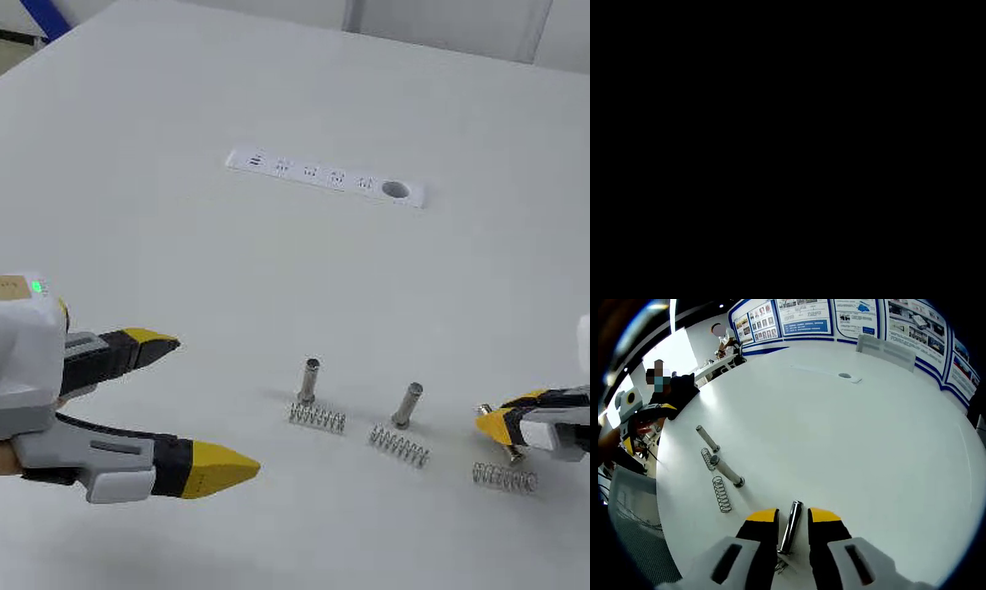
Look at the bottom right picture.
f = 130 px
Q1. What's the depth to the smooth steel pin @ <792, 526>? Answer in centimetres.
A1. 11.0 cm.

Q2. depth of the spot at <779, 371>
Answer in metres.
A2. 0.395 m.

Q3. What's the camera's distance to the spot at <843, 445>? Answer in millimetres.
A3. 170 mm.

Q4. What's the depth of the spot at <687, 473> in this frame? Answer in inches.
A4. 6.9 in.

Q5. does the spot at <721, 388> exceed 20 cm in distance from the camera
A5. Yes.

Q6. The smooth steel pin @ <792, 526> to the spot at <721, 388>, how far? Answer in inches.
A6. 20.2 in.

